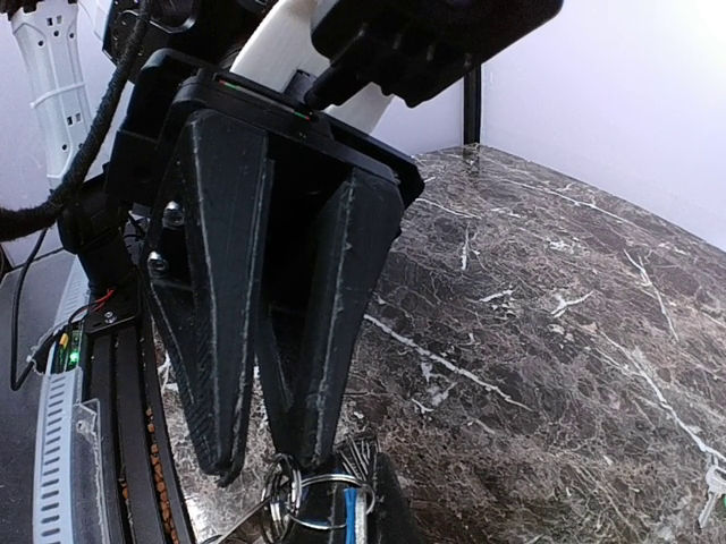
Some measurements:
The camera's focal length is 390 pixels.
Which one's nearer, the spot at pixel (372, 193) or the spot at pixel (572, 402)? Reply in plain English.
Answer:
The spot at pixel (372, 193) is closest.
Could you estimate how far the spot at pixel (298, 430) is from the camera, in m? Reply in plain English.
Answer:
Somewhere near 0.079m.
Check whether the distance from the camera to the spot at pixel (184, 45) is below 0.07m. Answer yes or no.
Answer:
No
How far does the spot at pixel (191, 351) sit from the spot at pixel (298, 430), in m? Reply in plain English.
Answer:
Around 0.037m.
